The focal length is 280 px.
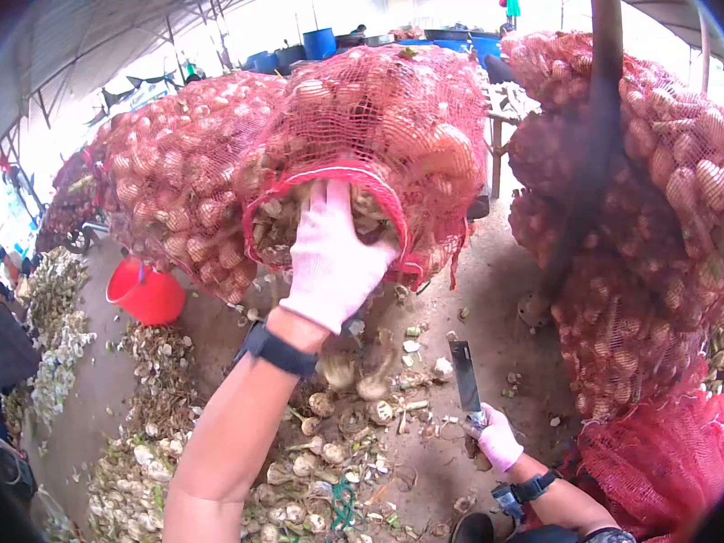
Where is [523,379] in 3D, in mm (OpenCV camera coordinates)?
(427, 288, 607)

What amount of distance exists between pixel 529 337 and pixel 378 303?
0.474 meters

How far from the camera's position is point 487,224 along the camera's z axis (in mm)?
1044

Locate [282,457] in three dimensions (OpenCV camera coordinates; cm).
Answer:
(-20.1, 46.7, 56.3)

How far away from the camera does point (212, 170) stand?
387 millimetres

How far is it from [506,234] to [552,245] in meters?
0.367

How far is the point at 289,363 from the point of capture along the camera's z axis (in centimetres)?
20.6

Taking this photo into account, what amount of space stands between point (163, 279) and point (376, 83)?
982 millimetres

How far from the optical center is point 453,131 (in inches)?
9.08

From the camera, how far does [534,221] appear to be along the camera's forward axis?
646mm

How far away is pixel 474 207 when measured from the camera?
0.362 meters

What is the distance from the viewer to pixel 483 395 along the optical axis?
60.9 centimetres

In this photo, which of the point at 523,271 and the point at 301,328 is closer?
the point at 301,328

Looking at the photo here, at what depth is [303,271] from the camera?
0.226m

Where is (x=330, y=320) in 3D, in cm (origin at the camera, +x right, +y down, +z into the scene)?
(-2.5, 3.9, 21.8)

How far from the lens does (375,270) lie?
230 mm

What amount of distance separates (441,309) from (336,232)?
643 mm

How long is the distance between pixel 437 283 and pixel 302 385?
20.37 inches

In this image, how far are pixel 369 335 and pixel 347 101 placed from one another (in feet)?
2.096
